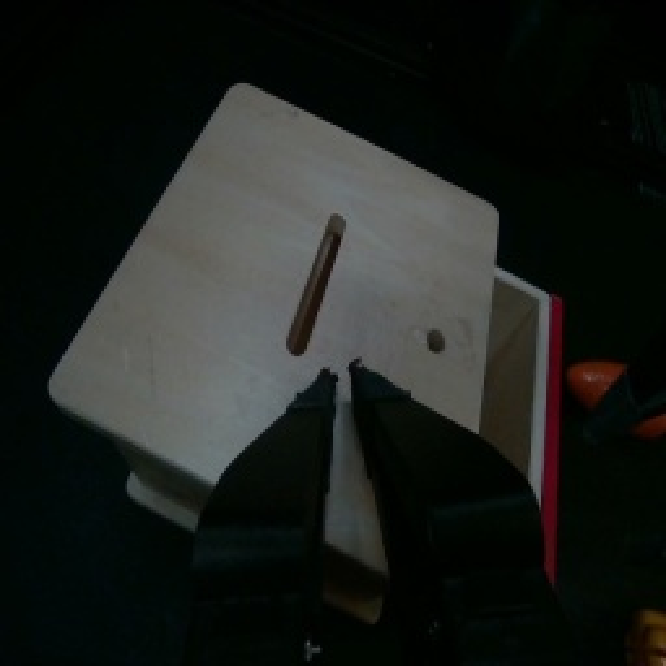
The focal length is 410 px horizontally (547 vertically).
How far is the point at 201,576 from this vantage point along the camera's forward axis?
0.226 ft

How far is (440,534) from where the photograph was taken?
71 millimetres

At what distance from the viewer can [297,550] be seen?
7.0cm

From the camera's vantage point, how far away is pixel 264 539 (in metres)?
0.07

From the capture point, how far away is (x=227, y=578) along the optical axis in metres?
0.07
